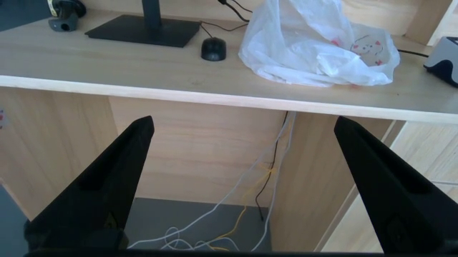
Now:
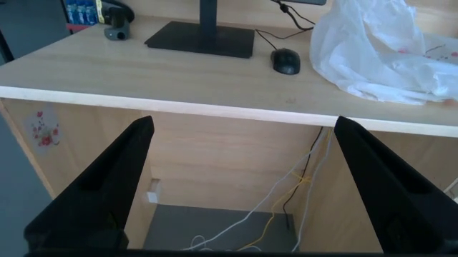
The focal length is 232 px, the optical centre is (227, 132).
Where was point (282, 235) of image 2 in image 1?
[253, 227]
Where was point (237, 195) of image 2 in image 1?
[210, 187]
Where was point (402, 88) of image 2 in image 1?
[306, 71]
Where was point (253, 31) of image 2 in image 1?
[199, 24]
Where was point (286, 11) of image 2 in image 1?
[224, 2]
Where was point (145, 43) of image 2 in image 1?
[86, 33]
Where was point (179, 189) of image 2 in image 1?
[154, 182]
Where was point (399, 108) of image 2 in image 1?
[304, 90]
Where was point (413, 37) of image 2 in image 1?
[342, 27]
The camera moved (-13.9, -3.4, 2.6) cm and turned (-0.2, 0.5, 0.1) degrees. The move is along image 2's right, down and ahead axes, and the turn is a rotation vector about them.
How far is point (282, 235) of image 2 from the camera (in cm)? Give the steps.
In image 1: (253, 227)
Lens distortion: small
With the camera's turn undone = (253, 227) rotated by (0.2, -0.5, -0.1) degrees = (251, 226)
Shift in x = 251 - 282 = -31 px
Pixels from centre = 251 - 227 = 24 px
Depth = (focal length × move right - pixels from centre × move ahead) / shift = (232 × (-13.9) - 24 × 2.6) / (-31) = (-3224.8 - 62.4) / (-31) = -3287.2 / (-31) = 106.0 cm
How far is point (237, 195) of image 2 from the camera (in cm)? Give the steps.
In image 1: (210, 187)
Lens distortion: small
With the camera's turn undone = (210, 187) rotated by (0.2, -0.5, -0.1) degrees = (208, 186)
Shift in x = 208 - 237 = -29 px
Pixels from centre = 208 - 227 = -19 px
Depth = (focal length × move right - pixels from centre × move ahead) / shift = (232 × (-13.9) - (-19) × 2.6) / (-29) = (-3224.8 - (-49.4)) / (-29) = -3175.4 / (-29) = 109.5 cm
